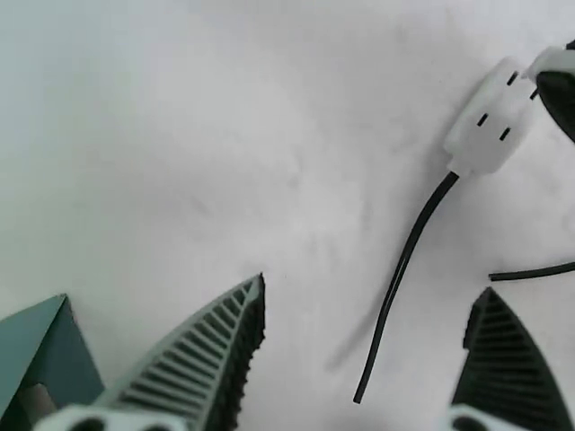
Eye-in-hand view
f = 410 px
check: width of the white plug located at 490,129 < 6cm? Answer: Yes.
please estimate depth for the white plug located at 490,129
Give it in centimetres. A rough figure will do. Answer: 19cm.
